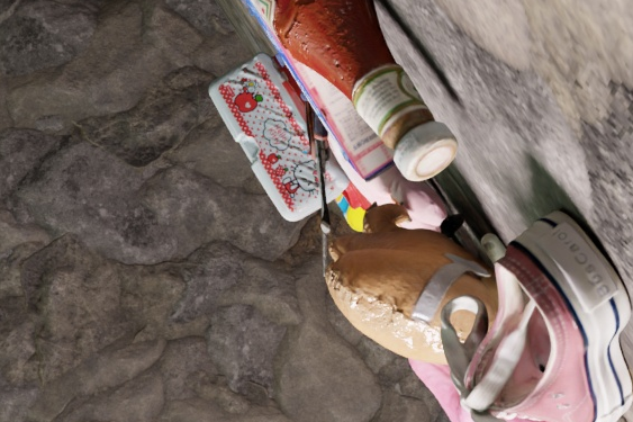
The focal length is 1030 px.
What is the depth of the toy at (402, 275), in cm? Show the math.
Opposite edges: (328, 244), (446, 363)
Real span: about 12.4 cm
Span in the image = sqrt((446 - 328)^2 + (363 - 244)^2) = 168 px
Depth = focal length * real span / span in the image = 1030 * 12.4 / 168 = 76.0 cm
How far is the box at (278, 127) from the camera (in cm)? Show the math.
Opposite edges: (236, 67), (318, 209)
Real span: about 17.9 cm
Span in the image = sqrt((318 - 236)^2 + (209 - 67)^2) = 164 px
Depth = focal length * real span / span in the image = 1030 * 17.9 / 164 = 112.4 cm
